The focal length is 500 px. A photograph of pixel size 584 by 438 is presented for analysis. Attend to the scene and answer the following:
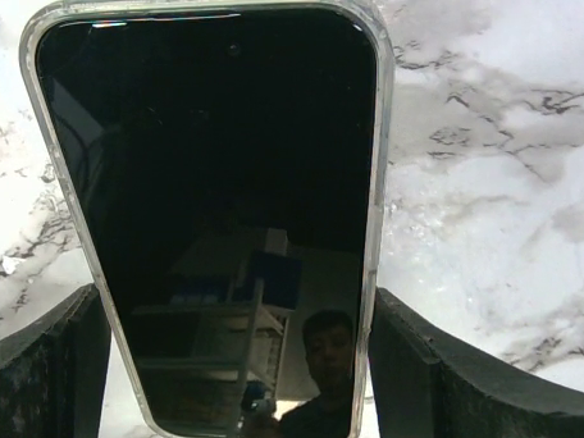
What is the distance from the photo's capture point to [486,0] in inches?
6.88

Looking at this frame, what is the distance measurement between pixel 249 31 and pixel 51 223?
0.450ft

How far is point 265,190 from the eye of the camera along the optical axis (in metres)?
0.12

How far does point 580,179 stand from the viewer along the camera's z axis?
0.629 feet

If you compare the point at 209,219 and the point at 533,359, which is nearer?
the point at 209,219

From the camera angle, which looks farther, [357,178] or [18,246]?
[18,246]

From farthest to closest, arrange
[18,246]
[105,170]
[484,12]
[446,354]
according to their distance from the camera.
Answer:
[18,246] → [484,12] → [105,170] → [446,354]

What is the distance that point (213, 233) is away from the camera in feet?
0.40

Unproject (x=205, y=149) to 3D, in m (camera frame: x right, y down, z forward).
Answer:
(-0.019, -0.015, 0.109)

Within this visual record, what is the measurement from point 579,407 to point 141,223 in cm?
9.5

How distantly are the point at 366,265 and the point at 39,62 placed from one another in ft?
0.28

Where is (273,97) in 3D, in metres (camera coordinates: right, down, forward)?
(-0.004, -0.024, 0.102)

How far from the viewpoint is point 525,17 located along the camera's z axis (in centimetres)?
17.6

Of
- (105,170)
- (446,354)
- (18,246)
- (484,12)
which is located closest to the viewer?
(446,354)

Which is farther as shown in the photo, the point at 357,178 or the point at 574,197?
the point at 574,197

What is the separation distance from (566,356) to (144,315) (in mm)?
174

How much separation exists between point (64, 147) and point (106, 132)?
0.037 ft

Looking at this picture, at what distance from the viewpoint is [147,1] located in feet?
0.30

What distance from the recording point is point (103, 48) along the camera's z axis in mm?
97

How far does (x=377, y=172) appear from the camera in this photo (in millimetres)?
112

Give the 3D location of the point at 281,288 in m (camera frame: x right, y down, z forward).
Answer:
(-0.003, 0.018, 0.132)

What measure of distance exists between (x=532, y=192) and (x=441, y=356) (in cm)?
12.4

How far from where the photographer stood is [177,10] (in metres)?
0.09
